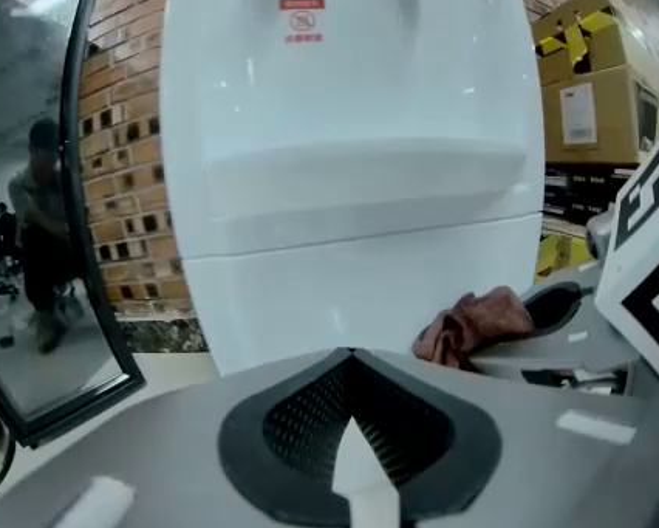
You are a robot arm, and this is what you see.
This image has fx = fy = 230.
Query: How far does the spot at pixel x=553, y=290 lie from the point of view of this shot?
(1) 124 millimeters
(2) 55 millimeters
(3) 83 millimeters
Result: (1) 124 millimeters
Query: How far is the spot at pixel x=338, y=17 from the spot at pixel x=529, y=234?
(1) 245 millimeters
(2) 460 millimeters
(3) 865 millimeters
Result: (1) 245 millimeters
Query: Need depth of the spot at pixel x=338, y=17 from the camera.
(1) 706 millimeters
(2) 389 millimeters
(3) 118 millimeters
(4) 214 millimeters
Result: (3) 118 millimeters
